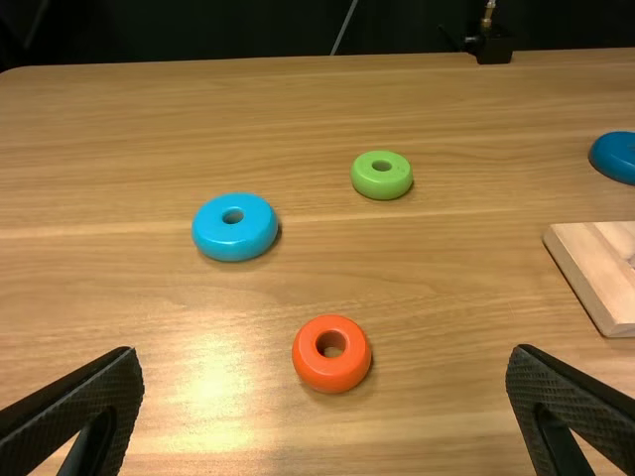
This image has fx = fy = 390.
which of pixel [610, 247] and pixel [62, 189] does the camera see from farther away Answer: Pixel [62, 189]
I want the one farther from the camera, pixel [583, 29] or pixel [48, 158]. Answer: Pixel [583, 29]
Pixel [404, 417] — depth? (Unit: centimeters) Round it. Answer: About 20cm
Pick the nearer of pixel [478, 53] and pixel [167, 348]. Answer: Pixel [167, 348]
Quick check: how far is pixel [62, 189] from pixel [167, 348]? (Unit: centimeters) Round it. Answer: About 21cm
